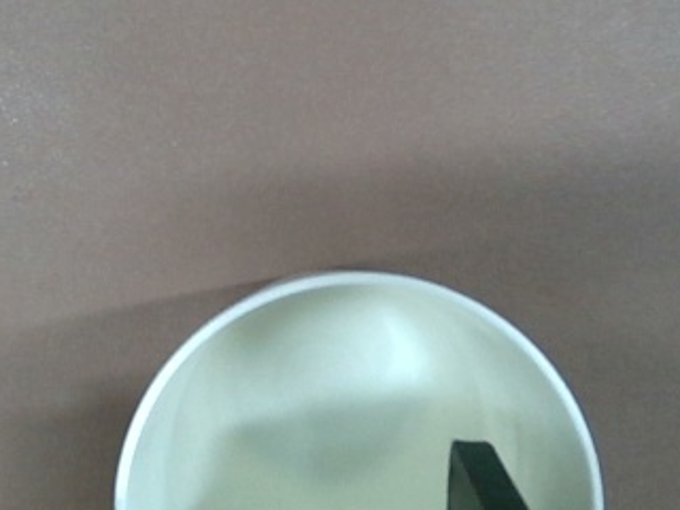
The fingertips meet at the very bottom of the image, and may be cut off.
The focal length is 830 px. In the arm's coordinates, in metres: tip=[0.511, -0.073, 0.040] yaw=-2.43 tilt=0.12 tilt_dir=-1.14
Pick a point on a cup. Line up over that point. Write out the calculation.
Cup: pixel (285, 447)
Where the gripper would land: (209, 443)
Gap right in the image ≈ 0.018 m
Gap up in the image ≈ -0.004 m
Image right, in the arm's axes = (cos(yaw), sin(yaw)) = (cos(-2.43), sin(-2.43)) = (-0.757, -0.653)
Image up, in the arm's axes = (-sin(yaw), cos(yaw)) = (0.653, -0.757)
Move = gap right × image right + gap up × image up = 0.018 × (-0.757, -0.653) + (-0.004) × (0.653, -0.757) = (-0.016, -0.009) m
Target = tip + move = (0.511, -0.073) + (-0.016, -0.009) = (0.495, -0.082) m
Distance to move = √((-0.016)² + (-0.009)²) = 0.018 m
Already lined up (within 0.02 m)? 0.018 < 0.02, so yes
